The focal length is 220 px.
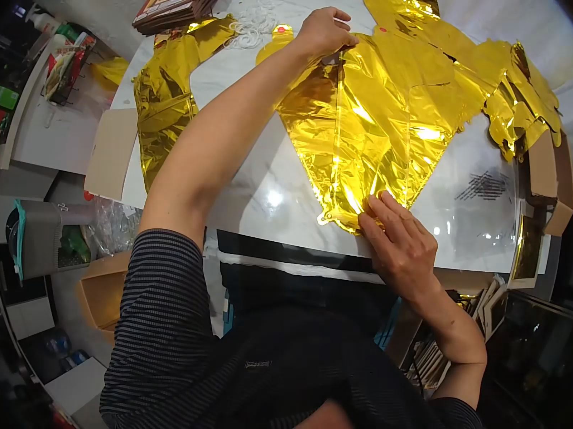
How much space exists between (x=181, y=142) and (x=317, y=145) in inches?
7.70

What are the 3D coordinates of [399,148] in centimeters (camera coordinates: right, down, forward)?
(17.6, -10.1, 29.8)

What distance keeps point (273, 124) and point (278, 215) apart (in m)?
0.140

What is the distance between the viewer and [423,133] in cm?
29.3

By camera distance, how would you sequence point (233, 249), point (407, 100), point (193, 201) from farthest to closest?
point (233, 249), point (407, 100), point (193, 201)

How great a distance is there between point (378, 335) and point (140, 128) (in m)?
0.854

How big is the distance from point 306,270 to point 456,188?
14.10 inches

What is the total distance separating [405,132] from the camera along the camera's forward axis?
0.973ft

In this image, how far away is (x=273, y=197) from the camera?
0.317m

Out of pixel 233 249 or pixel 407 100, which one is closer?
pixel 407 100

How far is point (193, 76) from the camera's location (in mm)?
332

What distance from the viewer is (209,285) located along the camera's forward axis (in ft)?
3.178

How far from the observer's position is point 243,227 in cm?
32.0

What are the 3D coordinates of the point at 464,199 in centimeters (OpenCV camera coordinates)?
(30.8, -2.2, 28.8)

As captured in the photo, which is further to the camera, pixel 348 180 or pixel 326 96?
pixel 326 96

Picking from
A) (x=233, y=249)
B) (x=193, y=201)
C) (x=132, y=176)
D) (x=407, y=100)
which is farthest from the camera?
(x=233, y=249)

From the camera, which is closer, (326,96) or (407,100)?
(407,100)

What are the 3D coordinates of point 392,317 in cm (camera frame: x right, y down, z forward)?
(33.7, 33.4, 59.2)

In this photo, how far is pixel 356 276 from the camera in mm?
476

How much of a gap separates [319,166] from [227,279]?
368 millimetres

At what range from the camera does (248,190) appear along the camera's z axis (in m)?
0.320

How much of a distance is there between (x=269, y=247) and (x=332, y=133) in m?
0.373

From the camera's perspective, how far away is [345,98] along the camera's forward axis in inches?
11.84
